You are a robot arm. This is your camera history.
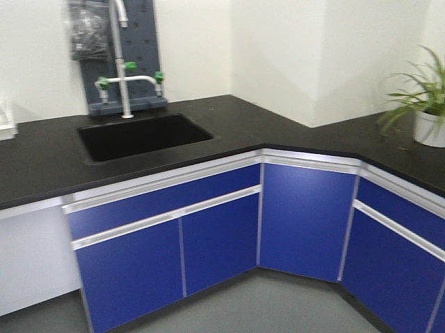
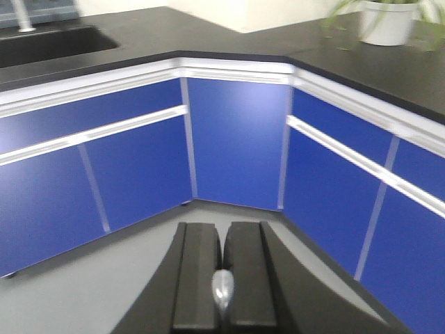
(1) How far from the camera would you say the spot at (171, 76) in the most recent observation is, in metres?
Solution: 1.19
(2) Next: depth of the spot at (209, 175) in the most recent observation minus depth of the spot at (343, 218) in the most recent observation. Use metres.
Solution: 0.33
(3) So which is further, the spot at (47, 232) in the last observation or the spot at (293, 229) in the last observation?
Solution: spot at (293, 229) in the last observation
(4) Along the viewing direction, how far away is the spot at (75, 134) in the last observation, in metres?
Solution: 1.11
